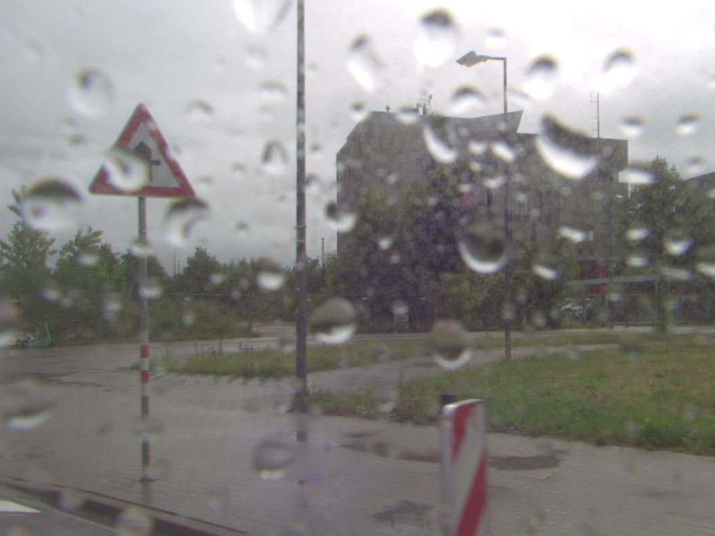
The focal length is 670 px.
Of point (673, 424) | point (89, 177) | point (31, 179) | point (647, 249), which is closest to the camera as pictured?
point (31, 179)

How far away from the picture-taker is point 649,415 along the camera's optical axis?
6967 millimetres

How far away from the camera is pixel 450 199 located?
78.3 ft

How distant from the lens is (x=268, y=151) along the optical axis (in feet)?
18.7

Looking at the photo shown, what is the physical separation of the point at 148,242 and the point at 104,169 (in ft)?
2.39

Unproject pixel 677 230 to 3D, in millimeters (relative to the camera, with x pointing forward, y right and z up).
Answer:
(26828, 12991, 1480)

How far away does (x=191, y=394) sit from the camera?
35.7 feet

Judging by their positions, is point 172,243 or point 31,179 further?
point 172,243

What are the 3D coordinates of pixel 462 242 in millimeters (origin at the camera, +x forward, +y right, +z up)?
(23061, 3637, 829)

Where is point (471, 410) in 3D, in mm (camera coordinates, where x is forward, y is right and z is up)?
(7812, 1351, -1623)

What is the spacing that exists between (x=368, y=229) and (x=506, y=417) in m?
33.1

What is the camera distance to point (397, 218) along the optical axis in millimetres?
40965

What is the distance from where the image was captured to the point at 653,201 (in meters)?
27.4

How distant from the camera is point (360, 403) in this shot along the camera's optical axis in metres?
8.86

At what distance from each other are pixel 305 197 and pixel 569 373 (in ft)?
22.7

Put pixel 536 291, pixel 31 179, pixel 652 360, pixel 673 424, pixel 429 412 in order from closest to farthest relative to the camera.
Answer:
pixel 31 179 → pixel 673 424 → pixel 429 412 → pixel 652 360 → pixel 536 291

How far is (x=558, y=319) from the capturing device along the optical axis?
129 feet

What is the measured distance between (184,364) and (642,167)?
846 inches

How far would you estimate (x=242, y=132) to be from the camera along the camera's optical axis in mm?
5687

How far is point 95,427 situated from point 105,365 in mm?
10482

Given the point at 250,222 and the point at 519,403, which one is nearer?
the point at 250,222

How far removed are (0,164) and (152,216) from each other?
118 cm
